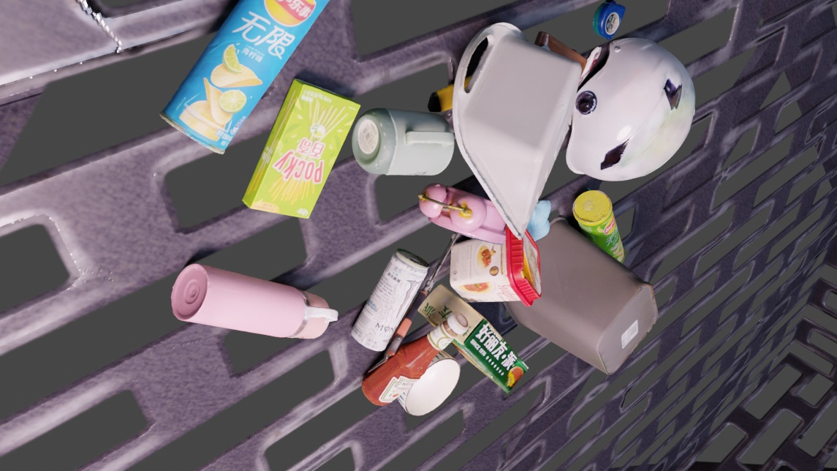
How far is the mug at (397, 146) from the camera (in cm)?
83.2
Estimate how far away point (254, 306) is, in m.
0.781
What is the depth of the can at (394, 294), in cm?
99.0
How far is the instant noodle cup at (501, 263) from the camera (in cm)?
106.3
